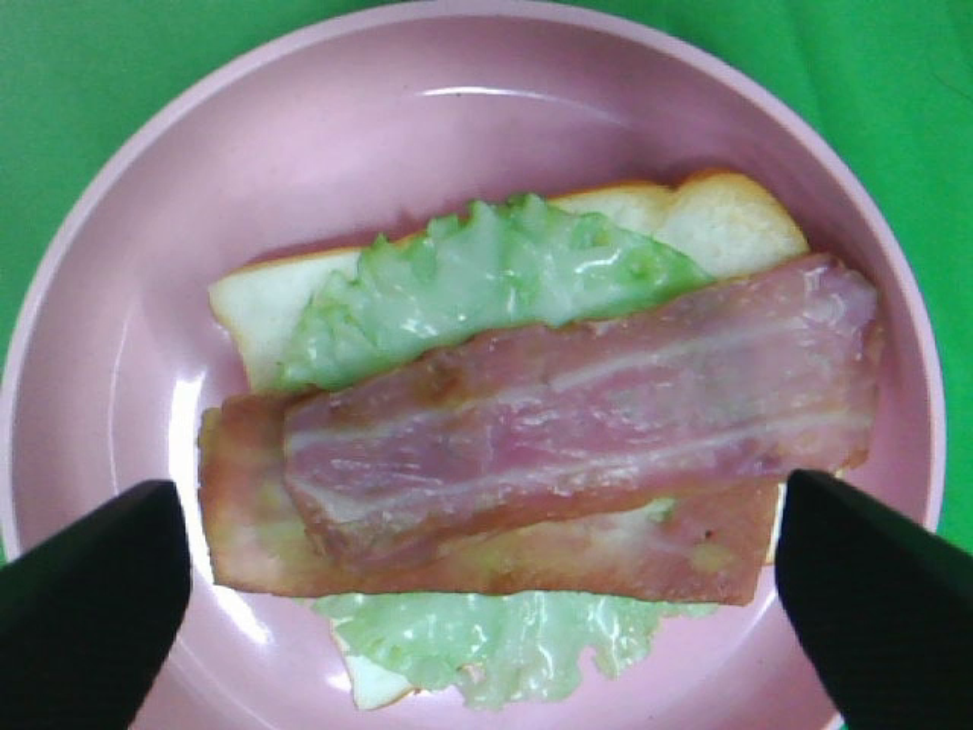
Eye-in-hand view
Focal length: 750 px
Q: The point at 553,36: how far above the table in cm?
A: 2.5 cm
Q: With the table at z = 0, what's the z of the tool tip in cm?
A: 7.8 cm
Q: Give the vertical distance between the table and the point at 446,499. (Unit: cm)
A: 3.4 cm
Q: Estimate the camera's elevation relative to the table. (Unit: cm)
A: 18.9 cm
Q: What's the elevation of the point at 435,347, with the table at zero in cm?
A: 3.1 cm
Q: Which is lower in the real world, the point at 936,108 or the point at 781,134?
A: the point at 936,108
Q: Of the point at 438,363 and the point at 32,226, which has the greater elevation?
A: the point at 438,363
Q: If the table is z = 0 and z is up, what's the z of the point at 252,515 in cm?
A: 3.7 cm
